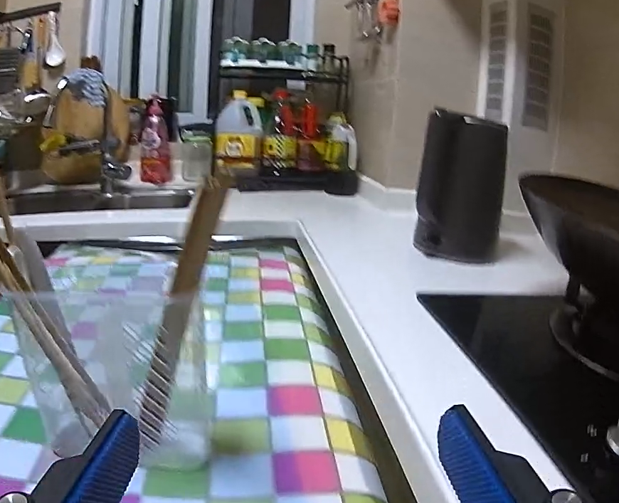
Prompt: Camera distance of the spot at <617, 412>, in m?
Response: ~0.307 metres

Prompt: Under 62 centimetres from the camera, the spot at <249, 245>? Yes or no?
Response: no

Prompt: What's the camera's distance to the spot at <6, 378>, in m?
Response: ~0.382 metres

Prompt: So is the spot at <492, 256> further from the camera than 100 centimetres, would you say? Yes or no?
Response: no

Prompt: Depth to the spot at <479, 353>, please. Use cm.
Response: ~40.9 centimetres

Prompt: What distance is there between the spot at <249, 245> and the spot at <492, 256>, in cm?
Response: ~46.9 centimetres

